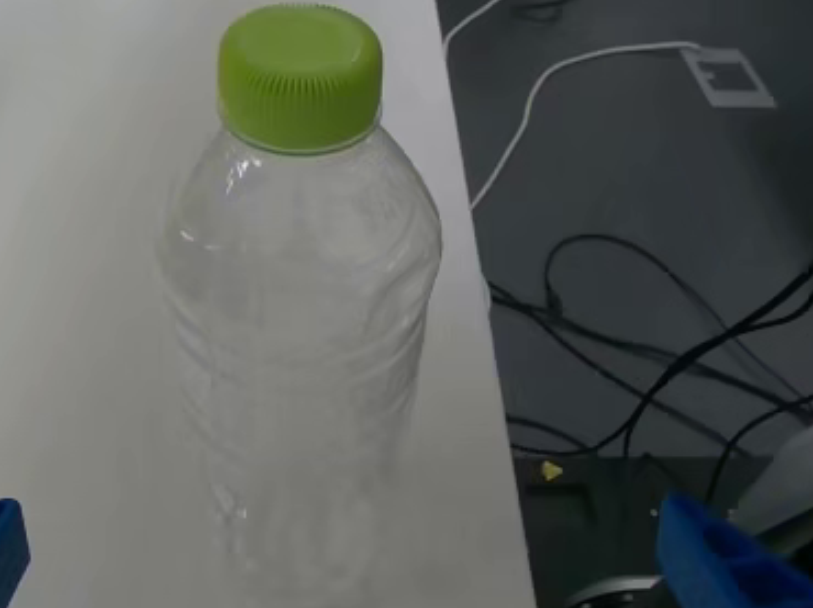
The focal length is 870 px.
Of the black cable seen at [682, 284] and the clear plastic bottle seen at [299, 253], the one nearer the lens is the clear plastic bottle.
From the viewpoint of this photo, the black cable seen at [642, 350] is fifty-two inches away.
